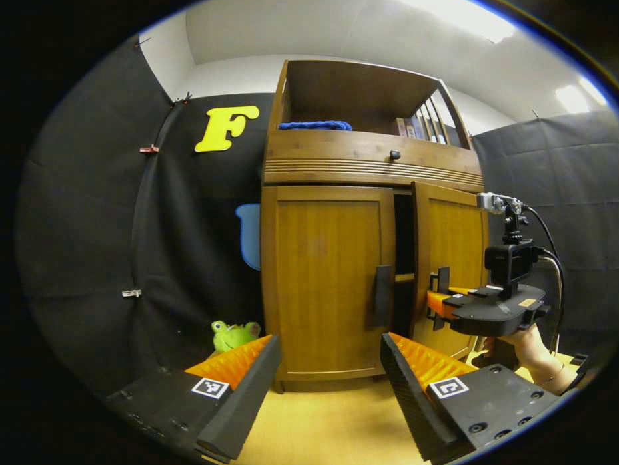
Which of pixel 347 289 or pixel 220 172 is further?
pixel 220 172

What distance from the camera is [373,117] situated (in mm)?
855

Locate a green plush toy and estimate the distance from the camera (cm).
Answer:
(233, 334), 51.3 cm

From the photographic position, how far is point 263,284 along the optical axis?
1.376 ft

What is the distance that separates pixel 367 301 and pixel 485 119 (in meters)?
2.337

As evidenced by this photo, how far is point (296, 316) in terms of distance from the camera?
0.427 m

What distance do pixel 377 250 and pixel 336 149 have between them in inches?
10.62

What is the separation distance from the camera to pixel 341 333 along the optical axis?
1.408 ft

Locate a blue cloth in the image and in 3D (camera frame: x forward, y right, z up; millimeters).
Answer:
[313, 125], at (503, 6, 321)

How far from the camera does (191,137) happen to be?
2.728 ft

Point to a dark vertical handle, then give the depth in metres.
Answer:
(381, 296), 0.403 metres

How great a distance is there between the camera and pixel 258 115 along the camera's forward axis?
897mm

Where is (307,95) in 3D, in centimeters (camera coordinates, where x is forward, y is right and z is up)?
(75.8, -2.5, 67.7)

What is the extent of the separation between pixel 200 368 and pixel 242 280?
0.809 meters

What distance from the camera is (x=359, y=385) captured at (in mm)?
449

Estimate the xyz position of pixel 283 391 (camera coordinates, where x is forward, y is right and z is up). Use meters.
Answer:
(0.453, -0.088, -0.521)

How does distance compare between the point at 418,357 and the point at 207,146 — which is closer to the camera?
the point at 418,357

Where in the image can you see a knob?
[395, 154]

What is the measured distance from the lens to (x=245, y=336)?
523 millimetres

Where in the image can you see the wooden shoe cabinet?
(370, 171)

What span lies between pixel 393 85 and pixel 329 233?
76.9 centimetres

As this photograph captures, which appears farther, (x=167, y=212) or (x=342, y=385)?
(x=167, y=212)
